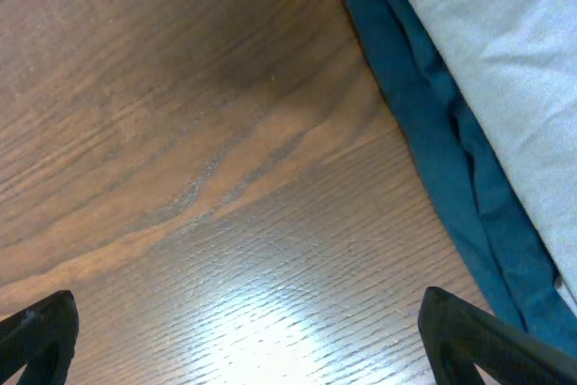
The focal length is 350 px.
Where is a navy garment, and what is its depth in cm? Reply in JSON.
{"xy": [480, 212], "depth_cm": 19.2}
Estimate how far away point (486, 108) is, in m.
0.176
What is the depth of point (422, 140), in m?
0.197
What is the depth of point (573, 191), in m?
0.171
